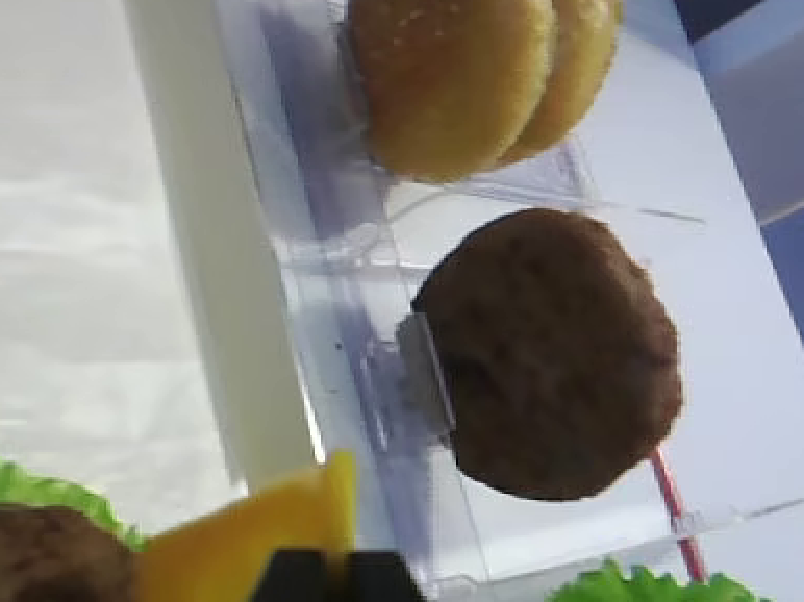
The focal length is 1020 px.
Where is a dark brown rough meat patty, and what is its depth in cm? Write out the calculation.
Location: (557, 342)
Edges: (515, 215), (593, 492)
Apparent size = sqrt((593 - 515)^2 + (492 - 215)^2) = 288 px
Physical size: about 8.7 cm
Depth = focal length * physical size / apparent size = 1020 * 8.7 / 288 = 30.8 cm
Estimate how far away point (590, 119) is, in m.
0.520
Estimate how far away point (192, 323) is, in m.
0.295
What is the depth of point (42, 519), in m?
0.199
